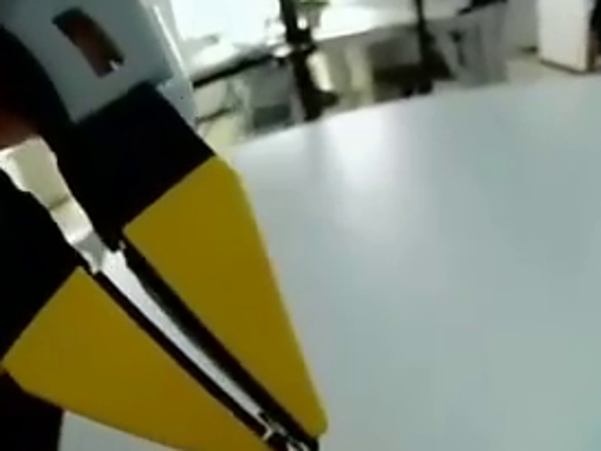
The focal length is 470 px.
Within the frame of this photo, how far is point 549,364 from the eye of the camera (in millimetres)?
202

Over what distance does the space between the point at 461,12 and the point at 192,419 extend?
2.30 metres

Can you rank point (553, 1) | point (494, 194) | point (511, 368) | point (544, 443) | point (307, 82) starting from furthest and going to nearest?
point (553, 1) > point (307, 82) > point (494, 194) > point (511, 368) > point (544, 443)

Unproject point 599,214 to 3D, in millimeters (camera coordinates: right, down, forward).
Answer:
(226, -18, 307)

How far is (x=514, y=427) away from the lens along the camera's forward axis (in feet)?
0.58

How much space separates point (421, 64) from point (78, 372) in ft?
6.19

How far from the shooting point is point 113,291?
7.0 centimetres

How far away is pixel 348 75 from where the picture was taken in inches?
113.45

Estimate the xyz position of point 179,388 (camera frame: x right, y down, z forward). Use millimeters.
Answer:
(-19, 24, 67)

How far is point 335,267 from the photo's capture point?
0.33m

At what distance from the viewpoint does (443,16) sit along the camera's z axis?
74.41 inches

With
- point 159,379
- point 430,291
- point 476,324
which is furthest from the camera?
point 430,291

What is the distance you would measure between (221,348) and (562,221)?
1.038ft

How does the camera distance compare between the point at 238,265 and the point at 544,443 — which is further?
the point at 544,443

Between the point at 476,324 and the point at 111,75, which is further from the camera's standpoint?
the point at 476,324

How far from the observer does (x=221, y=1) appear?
3.65 metres

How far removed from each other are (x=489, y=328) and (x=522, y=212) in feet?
0.45

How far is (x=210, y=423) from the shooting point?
6.7 centimetres

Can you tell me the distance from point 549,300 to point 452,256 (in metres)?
0.08

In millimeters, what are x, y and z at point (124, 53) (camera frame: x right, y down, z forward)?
(-37, -35, 86)

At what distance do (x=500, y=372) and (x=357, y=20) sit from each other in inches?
96.69

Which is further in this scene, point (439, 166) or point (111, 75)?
point (439, 166)

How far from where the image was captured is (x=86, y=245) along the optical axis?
0.89 m
